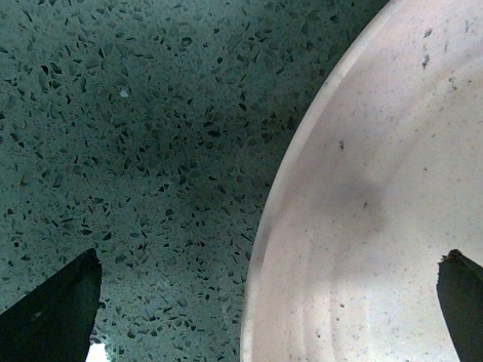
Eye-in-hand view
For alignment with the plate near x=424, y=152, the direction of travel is right.
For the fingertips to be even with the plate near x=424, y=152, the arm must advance 0.03 meters.
